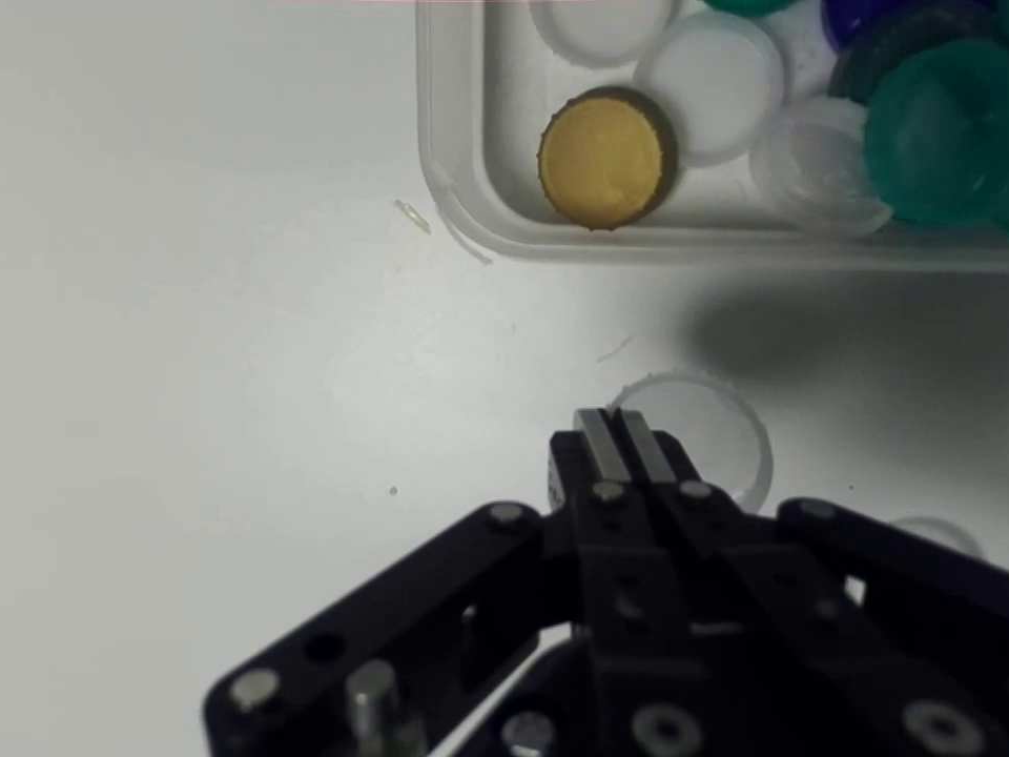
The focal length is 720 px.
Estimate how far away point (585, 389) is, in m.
0.238
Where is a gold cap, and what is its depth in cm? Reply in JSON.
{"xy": [600, 160], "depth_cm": 20.2}
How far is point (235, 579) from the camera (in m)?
0.288
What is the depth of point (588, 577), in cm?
9.7
